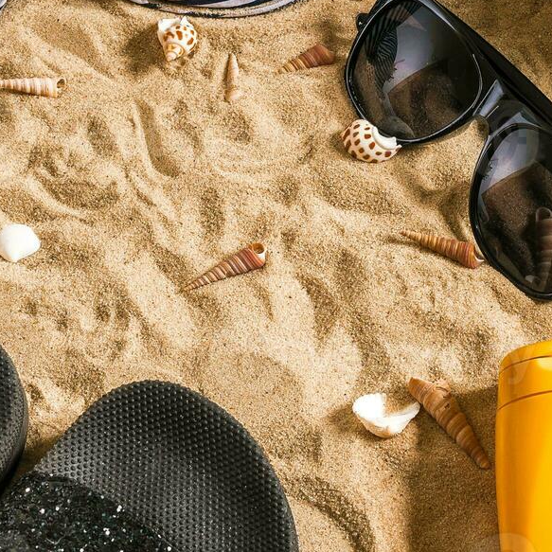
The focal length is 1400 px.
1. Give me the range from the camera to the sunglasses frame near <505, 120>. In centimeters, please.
54 cm
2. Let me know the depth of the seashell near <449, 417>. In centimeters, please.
50 cm
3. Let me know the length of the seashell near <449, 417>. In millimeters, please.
42 mm
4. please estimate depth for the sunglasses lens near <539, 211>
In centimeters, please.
53 cm
